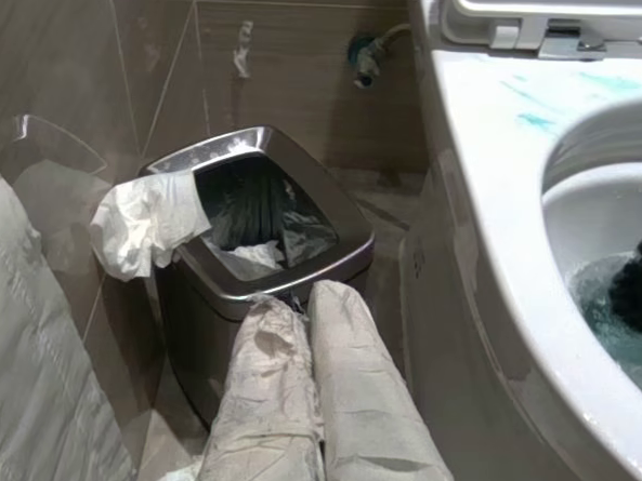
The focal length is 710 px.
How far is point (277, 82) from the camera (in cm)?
108.6
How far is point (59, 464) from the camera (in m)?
0.313
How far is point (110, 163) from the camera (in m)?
0.684
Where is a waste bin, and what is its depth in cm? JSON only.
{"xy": [291, 238], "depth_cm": 78.3}
